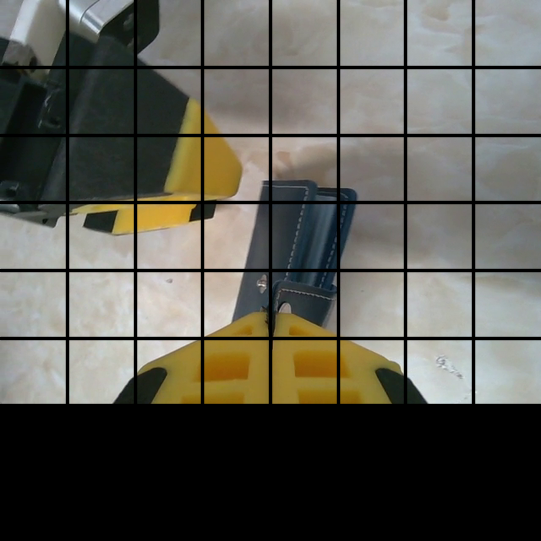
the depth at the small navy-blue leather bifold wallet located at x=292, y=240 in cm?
About 14.3 centimeters from the camera.
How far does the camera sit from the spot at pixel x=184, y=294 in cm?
The depth is 23.3 centimeters.
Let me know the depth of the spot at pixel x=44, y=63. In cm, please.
Depth: 13.4 centimeters.
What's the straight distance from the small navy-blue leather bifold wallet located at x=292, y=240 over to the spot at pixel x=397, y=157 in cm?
roughly 8.3 centimeters
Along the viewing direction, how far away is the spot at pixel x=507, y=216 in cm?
I'd estimate 15.8 centimeters.
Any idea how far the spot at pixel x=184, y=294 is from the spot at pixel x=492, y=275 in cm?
18.5 centimeters
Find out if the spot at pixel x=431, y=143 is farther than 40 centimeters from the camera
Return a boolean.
False
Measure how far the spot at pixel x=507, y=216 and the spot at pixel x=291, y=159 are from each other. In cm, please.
approx 11.8 centimeters
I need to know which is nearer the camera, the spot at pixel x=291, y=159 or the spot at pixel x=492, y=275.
Looks like the spot at pixel x=492, y=275.
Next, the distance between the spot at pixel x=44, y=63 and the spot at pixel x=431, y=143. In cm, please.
About 18.4 centimeters apart.
